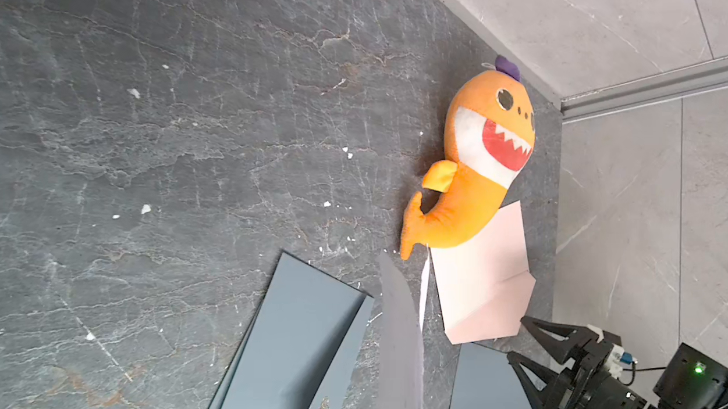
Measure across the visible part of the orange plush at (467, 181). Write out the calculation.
Real span ≈ 21.4 cm
Endpoints: (440, 247), (517, 67)
Apparent span = √((517 - 440)² + (247 - 67)²) = 196 px
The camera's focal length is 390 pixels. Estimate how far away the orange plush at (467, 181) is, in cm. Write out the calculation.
Depth = focal length × real span / apparent span = 390 × 21.4 / 196 = 42.6 cm
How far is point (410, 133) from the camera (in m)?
0.432
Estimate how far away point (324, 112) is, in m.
0.351
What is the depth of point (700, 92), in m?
0.654
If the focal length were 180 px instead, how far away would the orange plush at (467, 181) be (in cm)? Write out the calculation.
Depth = focal length × real span / apparent span = 180 × 21.4 / 196 = 19.7 cm
